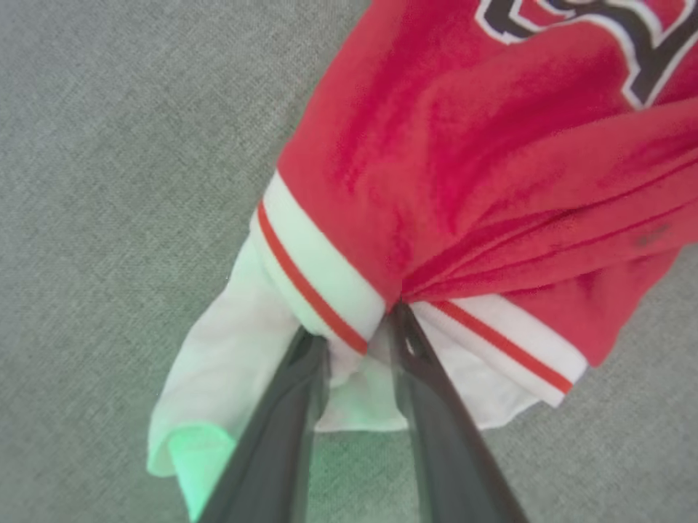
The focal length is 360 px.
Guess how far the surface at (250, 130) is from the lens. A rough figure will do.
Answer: The camera is 14 cm from the surface at (250, 130).
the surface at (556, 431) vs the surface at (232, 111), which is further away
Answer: The surface at (232, 111) is farther.
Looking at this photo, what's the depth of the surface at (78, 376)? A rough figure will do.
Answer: 15 cm or so.
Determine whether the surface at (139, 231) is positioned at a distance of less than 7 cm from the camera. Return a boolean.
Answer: False
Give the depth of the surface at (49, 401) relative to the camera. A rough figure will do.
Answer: Roughly 16 cm from the viewpoint.
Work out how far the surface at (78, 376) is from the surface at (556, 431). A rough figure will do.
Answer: It comes to 19 cm.
